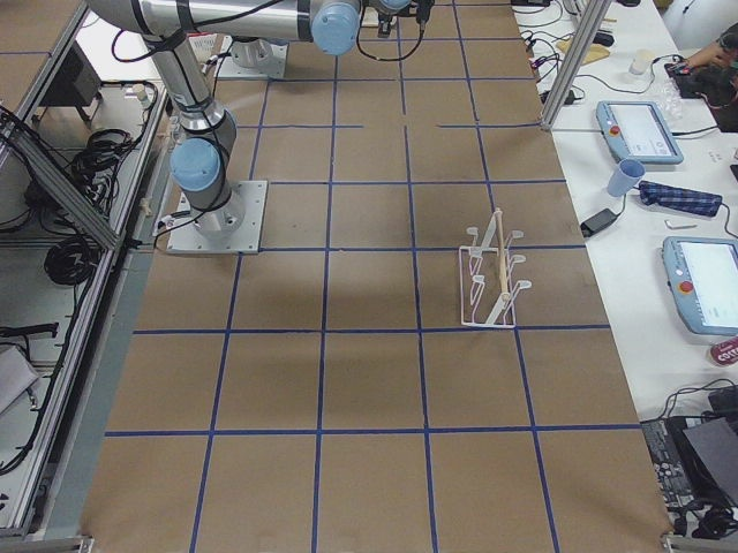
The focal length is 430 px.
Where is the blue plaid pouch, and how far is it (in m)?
(671, 198), 1.310 m
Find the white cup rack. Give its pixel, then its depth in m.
(489, 290), 1.107 m
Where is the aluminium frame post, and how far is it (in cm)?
(589, 25), 110.6 cm
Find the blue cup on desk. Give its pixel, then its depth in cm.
(630, 171), 131.2 cm
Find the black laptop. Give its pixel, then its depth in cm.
(694, 459), 90.3 cm
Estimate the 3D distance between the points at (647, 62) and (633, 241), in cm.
82.6
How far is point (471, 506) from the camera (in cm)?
87.0
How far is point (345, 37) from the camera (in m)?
0.708
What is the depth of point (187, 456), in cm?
92.1
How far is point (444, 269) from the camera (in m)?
1.147
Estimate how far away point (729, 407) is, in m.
0.932
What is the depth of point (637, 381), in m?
1.067
